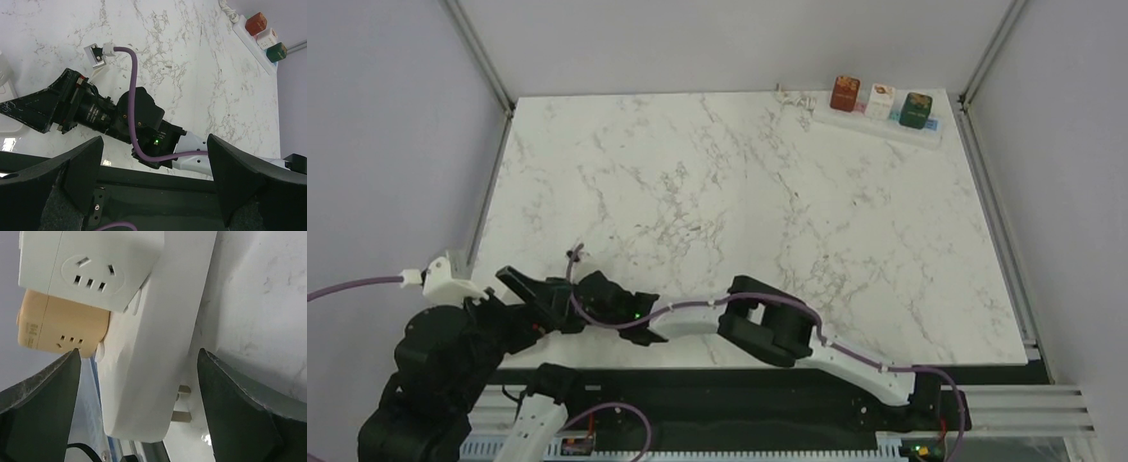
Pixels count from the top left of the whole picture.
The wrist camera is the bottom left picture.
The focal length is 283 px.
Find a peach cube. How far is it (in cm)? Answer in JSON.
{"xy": [57, 328], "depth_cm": 18.9}
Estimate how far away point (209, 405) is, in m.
0.13
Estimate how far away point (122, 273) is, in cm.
13.9
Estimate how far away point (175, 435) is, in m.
0.18
